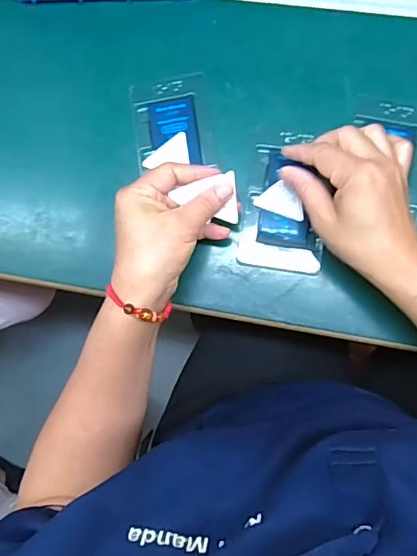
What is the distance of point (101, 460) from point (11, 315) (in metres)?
0.521

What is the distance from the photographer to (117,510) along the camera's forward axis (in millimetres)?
273

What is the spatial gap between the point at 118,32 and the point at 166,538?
16.94 inches

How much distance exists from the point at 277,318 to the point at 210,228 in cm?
10.2

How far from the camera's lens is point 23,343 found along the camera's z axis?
122.4 centimetres

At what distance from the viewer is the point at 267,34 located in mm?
459

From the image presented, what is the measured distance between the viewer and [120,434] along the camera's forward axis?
40.0cm

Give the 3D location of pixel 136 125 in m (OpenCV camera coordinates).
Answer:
(-0.068, -0.144, 0.452)

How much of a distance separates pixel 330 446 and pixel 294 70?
330 mm

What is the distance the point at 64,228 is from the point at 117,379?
158mm

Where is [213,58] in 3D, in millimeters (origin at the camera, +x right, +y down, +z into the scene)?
(5, -211, 456)

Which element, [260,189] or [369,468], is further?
[260,189]

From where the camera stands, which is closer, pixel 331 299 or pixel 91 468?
pixel 91 468

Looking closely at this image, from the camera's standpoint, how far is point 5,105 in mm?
472

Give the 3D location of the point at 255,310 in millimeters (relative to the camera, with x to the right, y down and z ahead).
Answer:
(41, 28, 443)

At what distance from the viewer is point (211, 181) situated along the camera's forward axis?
0.386 m

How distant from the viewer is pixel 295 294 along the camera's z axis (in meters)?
0.439

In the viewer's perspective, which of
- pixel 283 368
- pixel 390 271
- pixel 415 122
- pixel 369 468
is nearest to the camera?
pixel 369 468

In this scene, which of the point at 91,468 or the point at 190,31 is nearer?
the point at 91,468

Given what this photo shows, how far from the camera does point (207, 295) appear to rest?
44.5cm

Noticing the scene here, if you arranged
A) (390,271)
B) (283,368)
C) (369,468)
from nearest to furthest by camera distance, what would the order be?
1. (369,468)
2. (390,271)
3. (283,368)

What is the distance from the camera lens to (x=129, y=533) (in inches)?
10.28

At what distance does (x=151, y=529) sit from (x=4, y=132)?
38.3 cm
